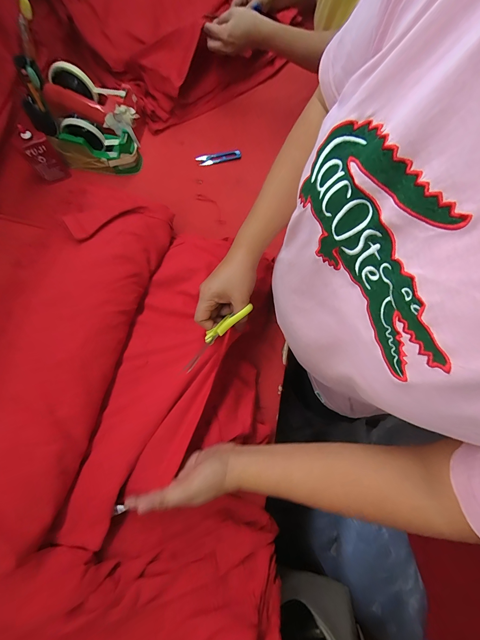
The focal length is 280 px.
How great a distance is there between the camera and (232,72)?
0.687m

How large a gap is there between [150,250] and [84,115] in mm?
376

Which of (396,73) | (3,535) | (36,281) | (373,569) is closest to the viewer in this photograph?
(396,73)

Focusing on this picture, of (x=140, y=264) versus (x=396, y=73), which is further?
(x=140, y=264)

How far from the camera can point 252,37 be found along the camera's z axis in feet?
1.910

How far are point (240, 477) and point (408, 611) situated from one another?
2.001 ft

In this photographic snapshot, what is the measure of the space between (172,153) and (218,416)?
604mm

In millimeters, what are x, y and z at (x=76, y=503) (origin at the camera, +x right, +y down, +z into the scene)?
(-242, 272, 417)

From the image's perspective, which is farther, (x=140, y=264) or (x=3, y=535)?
(x=140, y=264)

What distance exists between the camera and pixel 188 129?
70.0cm

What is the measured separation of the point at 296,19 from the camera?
75.0 cm

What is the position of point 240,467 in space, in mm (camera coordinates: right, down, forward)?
(1, 190, 362)

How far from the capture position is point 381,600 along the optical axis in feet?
2.098

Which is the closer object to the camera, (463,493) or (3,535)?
(463,493)

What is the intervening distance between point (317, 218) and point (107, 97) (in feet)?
1.980

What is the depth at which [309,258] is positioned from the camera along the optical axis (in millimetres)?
287

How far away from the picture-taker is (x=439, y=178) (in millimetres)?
170

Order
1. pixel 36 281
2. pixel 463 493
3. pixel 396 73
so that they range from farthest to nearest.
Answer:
pixel 36 281
pixel 463 493
pixel 396 73

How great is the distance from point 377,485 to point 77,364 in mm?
423

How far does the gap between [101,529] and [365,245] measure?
1.650ft

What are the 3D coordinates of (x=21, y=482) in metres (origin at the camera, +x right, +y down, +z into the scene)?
(-0.285, 0.212, 0.368)

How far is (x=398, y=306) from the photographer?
0.205 m

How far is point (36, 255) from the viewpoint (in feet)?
1.726
